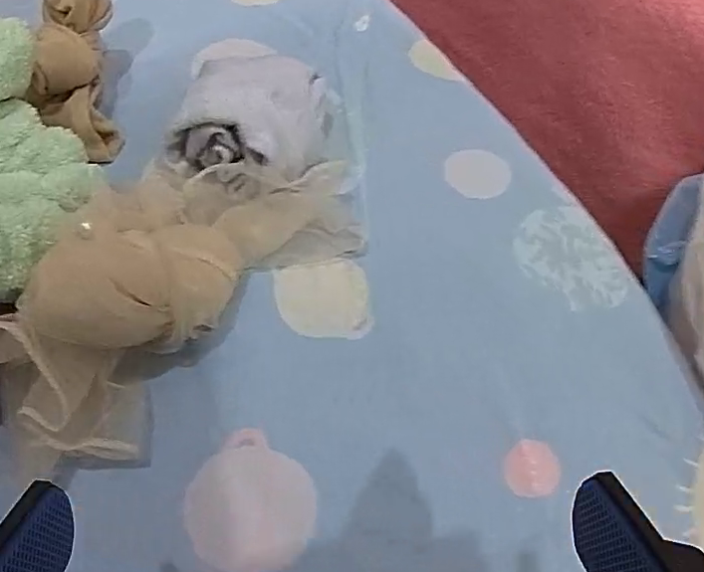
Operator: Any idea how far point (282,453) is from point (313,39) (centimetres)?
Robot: 22.7
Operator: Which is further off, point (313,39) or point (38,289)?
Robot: point (313,39)
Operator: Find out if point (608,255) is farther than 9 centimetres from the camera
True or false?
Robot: true
